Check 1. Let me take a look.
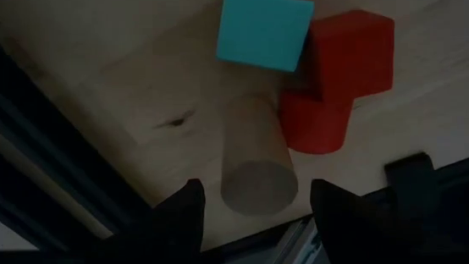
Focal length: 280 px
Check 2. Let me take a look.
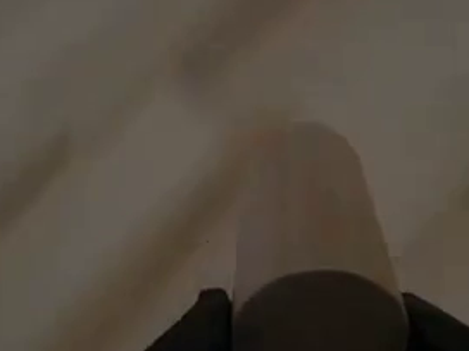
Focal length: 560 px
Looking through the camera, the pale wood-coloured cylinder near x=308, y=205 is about 103 mm away.
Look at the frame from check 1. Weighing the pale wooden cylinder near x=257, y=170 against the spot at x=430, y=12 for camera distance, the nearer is the pale wooden cylinder near x=257, y=170.
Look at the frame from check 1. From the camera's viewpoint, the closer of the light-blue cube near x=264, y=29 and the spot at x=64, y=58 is the light-blue cube near x=264, y=29.
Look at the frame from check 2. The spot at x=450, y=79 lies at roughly 254 mm from the camera.
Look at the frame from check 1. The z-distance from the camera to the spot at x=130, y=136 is 163 mm.
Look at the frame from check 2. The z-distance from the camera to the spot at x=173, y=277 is 238 mm.
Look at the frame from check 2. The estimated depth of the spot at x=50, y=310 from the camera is 236 mm.
